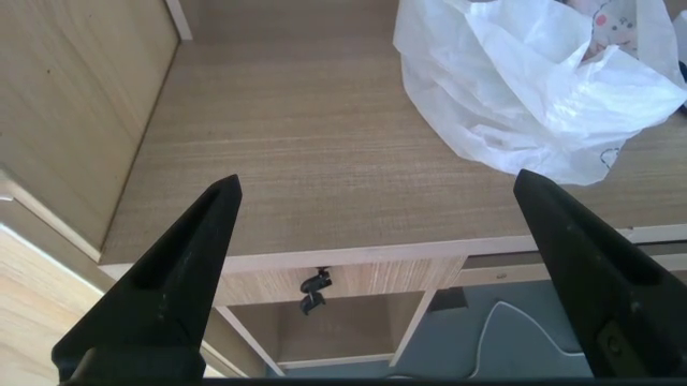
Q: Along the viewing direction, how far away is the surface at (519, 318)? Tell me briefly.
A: Estimated at 89.8 centimeters.
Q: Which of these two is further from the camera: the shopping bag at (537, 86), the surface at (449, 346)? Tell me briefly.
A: Looks like the surface at (449, 346).
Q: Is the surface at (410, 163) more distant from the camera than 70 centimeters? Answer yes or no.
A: No
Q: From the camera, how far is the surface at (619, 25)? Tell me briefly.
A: Somewhere near 35.8 centimeters.
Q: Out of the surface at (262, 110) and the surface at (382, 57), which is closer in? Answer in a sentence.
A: It looks like the surface at (262, 110) is nearer.
